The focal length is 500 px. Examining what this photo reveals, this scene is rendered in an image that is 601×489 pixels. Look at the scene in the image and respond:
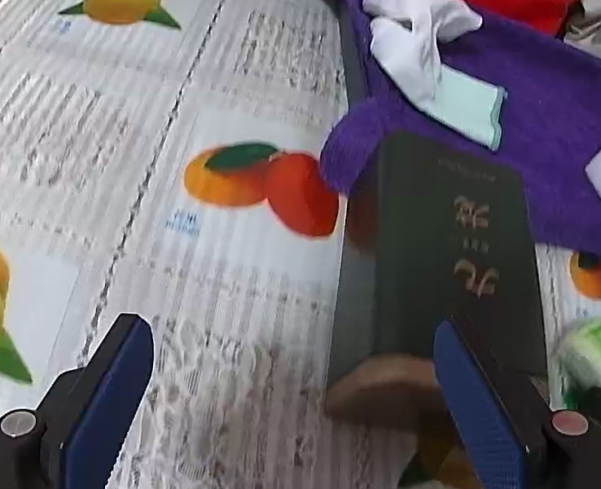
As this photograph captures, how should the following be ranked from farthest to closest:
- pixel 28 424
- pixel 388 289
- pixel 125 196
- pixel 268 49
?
pixel 268 49 > pixel 125 196 > pixel 388 289 > pixel 28 424

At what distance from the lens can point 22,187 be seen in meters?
0.22

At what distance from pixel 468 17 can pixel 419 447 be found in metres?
0.29

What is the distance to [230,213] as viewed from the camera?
247mm

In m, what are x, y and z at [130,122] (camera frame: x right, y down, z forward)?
(-0.093, -0.065, 0.257)

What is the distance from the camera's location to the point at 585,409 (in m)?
0.22

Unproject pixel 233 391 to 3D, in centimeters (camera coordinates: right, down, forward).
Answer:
(-2.8, 6.2, 20.3)

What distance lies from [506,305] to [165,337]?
0.462ft

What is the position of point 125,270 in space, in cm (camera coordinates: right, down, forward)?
(-7.8, 1.3, 21.5)

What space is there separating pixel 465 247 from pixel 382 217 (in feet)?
0.12

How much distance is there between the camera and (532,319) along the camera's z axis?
0.19 m

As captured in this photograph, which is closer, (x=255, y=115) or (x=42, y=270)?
(x=42, y=270)

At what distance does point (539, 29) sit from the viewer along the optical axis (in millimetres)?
417

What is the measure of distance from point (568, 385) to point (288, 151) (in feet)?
0.68

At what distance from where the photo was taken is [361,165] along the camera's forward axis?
24.9 cm

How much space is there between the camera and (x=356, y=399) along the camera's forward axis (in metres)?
0.18

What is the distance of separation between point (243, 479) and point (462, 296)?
112 mm

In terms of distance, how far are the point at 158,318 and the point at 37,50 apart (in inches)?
7.50

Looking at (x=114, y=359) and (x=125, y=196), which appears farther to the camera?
(x=125, y=196)

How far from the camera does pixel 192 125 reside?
0.27m

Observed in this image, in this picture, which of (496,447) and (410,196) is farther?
(410,196)

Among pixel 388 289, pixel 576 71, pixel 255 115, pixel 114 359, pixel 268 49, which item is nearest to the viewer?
pixel 114 359

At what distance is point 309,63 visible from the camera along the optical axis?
32.4 centimetres
